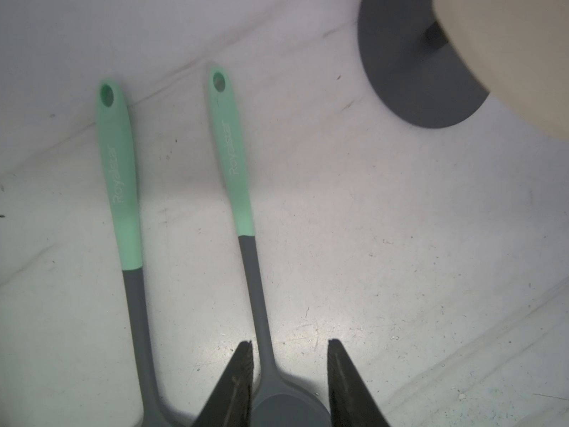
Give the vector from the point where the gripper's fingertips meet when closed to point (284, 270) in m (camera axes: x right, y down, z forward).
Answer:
(-0.001, -0.008, 0.095)

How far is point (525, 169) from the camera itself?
232 millimetres

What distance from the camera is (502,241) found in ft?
0.766

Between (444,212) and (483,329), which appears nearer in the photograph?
(444,212)

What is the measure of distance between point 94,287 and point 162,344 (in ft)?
0.198

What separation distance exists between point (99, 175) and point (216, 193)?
75 mm

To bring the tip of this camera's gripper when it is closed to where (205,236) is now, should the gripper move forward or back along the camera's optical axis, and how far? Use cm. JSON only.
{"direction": "forward", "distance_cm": 8.0}

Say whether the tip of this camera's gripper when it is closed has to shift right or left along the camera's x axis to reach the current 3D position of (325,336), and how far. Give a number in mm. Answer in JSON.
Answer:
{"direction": "right", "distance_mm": 34}

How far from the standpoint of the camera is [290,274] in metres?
0.191

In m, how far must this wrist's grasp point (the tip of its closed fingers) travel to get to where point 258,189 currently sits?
0.111

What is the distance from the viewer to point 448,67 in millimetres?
201

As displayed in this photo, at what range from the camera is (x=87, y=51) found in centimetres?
15.1

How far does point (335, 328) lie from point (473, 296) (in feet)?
0.476

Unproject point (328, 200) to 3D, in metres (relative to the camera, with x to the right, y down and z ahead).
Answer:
(0.036, -0.010, 0.193)

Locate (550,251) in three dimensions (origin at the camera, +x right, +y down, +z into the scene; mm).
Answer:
(279, 37, 248)

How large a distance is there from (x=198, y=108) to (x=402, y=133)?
162 mm

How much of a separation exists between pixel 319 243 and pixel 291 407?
0.397 feet

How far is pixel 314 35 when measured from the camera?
17.9 cm

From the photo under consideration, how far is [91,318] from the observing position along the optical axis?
16.4 centimetres

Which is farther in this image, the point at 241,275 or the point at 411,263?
the point at 411,263

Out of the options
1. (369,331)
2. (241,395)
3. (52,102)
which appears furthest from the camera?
(369,331)

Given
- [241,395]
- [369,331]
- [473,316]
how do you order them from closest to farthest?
[241,395]
[369,331]
[473,316]

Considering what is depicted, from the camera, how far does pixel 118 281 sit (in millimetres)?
166

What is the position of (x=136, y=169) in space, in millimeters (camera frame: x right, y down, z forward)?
(-100, -28, 162)

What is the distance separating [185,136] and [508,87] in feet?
0.601

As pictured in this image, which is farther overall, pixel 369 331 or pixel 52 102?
pixel 369 331

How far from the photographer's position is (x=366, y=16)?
0.185 meters
